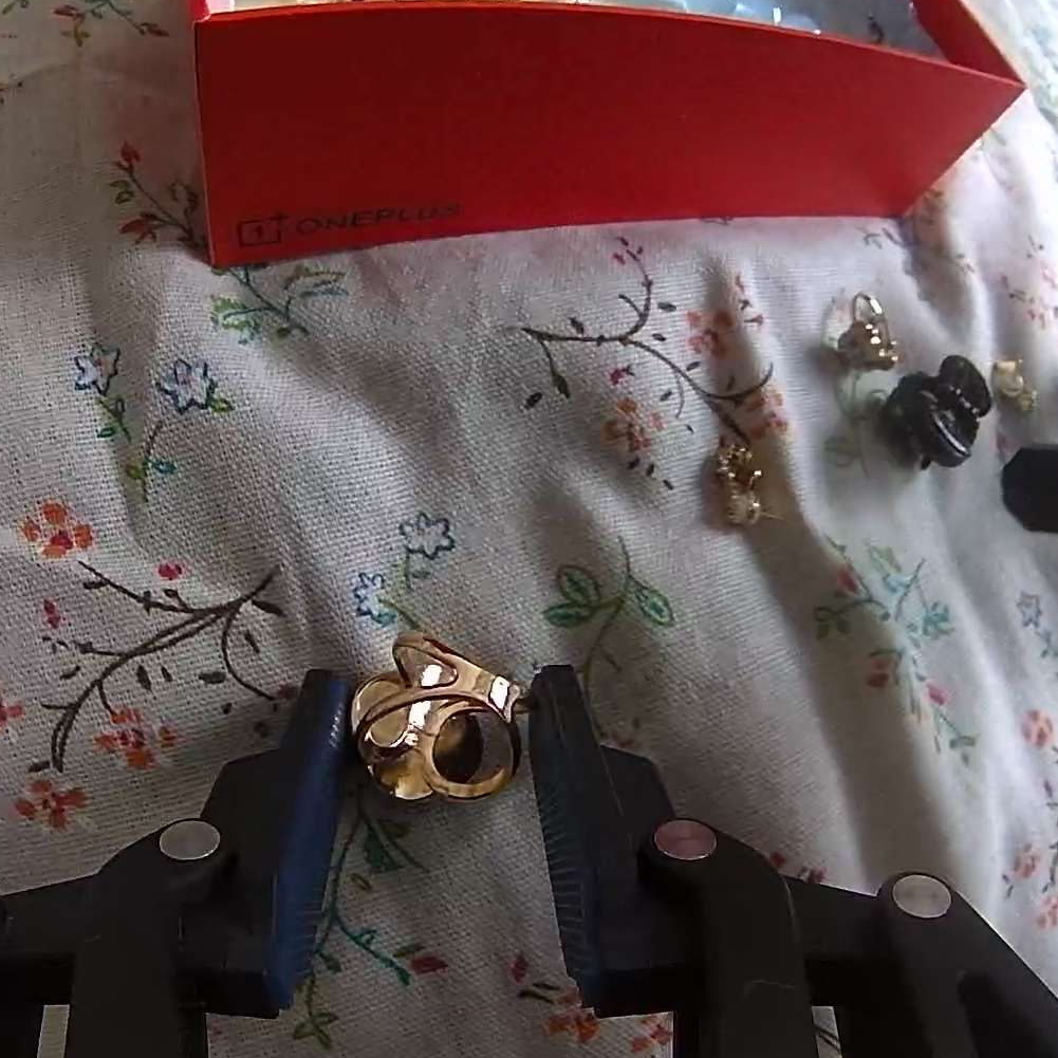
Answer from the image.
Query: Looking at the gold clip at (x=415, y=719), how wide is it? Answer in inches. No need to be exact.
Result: 1 in
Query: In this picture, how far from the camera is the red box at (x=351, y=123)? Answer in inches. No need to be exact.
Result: 4 in
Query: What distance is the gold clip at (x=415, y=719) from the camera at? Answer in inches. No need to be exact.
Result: 4 in
